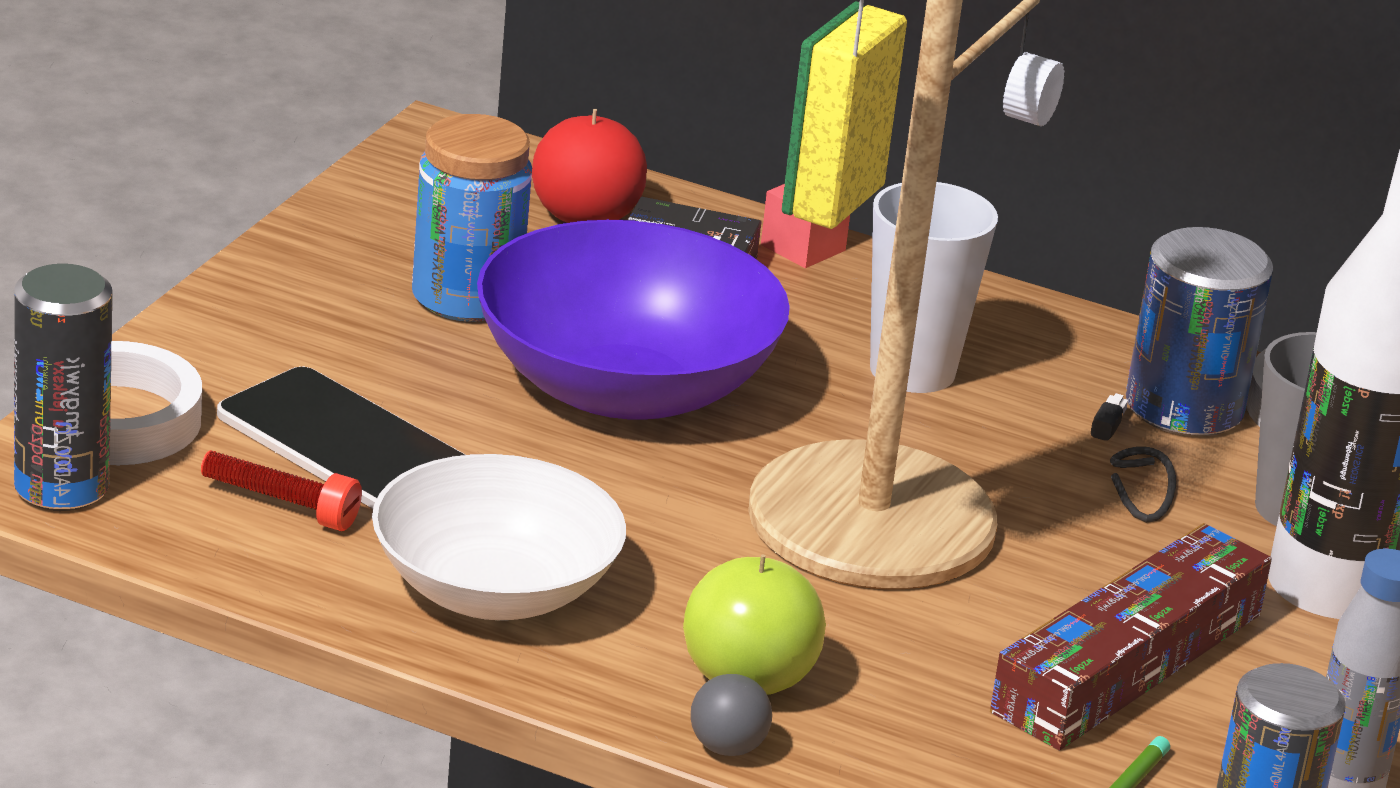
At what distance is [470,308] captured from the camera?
2311 mm

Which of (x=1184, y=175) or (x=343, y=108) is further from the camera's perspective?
(x=343, y=108)

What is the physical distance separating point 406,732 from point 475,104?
4.257 feet

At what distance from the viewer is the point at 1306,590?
6.971ft

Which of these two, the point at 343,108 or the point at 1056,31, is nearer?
the point at 1056,31

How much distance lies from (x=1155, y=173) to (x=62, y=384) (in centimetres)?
83.4

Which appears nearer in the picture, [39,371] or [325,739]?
[39,371]

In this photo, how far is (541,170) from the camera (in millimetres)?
2415

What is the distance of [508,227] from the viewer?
7.519 ft

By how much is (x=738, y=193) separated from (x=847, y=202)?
74.0 centimetres

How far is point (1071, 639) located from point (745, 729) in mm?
196

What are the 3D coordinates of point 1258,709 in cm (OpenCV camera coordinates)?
(27.0, 15.3, 180.8)

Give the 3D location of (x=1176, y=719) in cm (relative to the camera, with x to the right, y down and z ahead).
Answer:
(25.8, 17.6, 202.5)

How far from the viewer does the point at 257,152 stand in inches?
172.88

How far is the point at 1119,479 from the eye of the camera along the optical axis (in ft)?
7.301

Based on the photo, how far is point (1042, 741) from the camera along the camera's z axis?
1.996 meters

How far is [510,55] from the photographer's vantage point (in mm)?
2721
